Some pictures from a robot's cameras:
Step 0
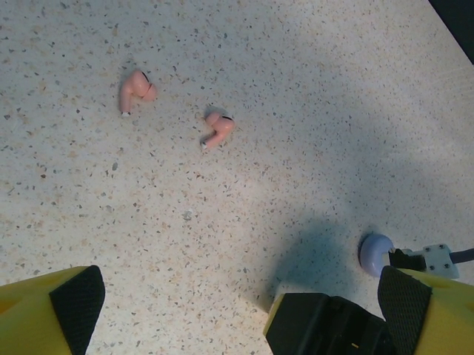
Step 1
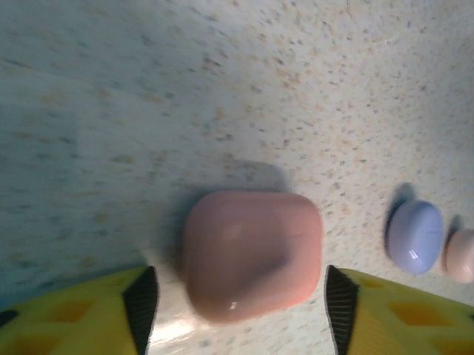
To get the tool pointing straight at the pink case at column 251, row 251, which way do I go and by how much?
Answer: 0.3 cm to the right and 0.8 cm up
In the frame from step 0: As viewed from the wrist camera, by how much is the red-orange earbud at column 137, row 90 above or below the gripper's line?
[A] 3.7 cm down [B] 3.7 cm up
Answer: B
